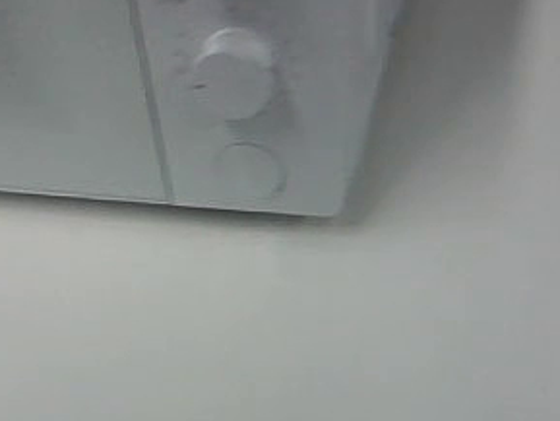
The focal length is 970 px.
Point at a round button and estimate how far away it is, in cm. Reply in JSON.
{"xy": [235, 66], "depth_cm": 41.3}
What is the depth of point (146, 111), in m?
0.465
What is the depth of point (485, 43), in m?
0.593
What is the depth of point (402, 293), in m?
0.472
